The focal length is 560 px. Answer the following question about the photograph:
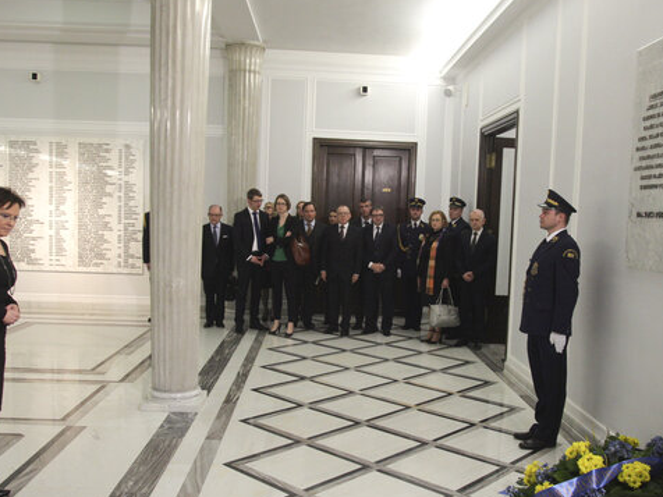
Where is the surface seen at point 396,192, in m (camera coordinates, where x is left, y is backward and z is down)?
(-0.96, -8.12, -0.82)

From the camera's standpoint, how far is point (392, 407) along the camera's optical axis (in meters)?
4.22

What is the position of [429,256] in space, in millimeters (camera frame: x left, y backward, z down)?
(-1138, -6356, 90)

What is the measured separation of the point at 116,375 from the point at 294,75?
4817mm

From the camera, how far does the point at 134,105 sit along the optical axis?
305 inches

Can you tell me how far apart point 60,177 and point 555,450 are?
23.0ft

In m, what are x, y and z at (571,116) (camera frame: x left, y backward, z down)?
(-1.75, -3.92, -0.96)

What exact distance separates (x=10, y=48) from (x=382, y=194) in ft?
17.7

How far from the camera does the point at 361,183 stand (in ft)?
26.5

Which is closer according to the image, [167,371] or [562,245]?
[562,245]

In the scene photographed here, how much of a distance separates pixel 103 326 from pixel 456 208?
14.5 feet

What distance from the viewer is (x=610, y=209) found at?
11.0ft

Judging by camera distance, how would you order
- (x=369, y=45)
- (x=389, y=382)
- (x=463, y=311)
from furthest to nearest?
(x=369, y=45), (x=463, y=311), (x=389, y=382)

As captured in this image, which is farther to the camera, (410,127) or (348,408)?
(410,127)

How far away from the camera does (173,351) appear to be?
407 centimetres

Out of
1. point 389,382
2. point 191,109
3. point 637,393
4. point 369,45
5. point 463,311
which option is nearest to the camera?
point 637,393

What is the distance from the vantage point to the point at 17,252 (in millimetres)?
7868

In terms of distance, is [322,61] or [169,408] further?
[322,61]

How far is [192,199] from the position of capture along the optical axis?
399 centimetres

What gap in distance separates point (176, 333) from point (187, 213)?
849 mm

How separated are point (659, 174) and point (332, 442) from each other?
2451mm

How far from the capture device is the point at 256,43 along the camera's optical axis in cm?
749

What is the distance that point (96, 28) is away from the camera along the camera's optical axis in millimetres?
6814
